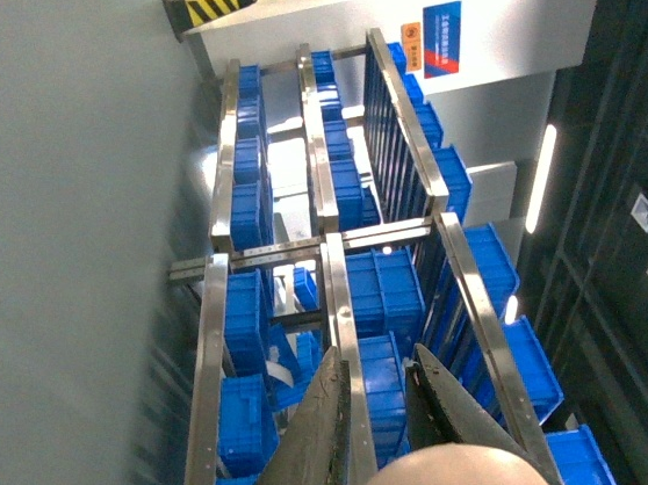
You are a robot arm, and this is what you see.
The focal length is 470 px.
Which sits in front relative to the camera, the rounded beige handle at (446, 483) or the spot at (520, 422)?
rounded beige handle at (446, 483)
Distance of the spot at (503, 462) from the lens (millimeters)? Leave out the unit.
64
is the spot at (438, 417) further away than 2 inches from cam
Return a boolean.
True
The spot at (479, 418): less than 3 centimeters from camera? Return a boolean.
False
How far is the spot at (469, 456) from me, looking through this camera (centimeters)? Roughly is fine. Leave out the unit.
7
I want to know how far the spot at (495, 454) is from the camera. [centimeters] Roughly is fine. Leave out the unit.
7
